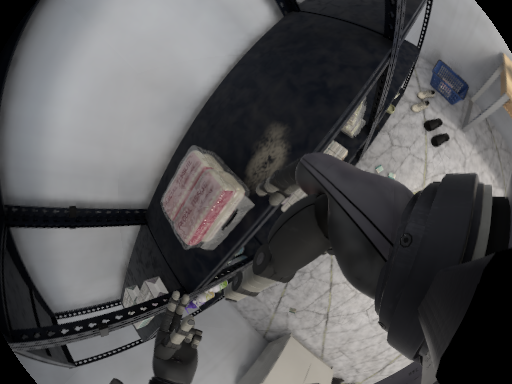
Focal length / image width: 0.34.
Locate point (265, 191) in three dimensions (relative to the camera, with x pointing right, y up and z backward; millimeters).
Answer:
(10, 1, -188)

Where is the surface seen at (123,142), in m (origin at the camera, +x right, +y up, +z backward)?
(-0.360, 0.135, -0.369)

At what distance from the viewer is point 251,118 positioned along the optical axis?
0.37 metres

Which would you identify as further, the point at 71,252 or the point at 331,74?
the point at 71,252

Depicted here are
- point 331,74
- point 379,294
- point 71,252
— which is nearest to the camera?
point 379,294

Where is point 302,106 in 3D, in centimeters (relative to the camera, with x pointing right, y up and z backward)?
(9.4, 17.3, -31.8)

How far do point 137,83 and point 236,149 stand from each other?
0.991 ft

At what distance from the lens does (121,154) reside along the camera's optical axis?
38.5cm

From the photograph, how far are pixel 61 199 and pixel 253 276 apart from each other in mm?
594

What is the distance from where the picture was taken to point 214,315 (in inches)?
62.12

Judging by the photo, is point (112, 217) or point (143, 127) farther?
point (112, 217)

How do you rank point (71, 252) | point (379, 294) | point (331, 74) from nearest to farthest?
point (379, 294)
point (331, 74)
point (71, 252)

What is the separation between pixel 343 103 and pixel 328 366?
8.204ft

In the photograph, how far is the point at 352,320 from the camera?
4.007 feet

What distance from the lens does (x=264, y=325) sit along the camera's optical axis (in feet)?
5.39

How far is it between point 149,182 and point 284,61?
0.56 meters

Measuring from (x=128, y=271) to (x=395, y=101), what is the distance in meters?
2.33

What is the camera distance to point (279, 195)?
20.1 centimetres

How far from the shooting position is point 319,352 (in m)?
1.31

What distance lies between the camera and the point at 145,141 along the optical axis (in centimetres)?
42.2

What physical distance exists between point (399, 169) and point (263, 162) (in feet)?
4.87

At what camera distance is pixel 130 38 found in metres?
0.20
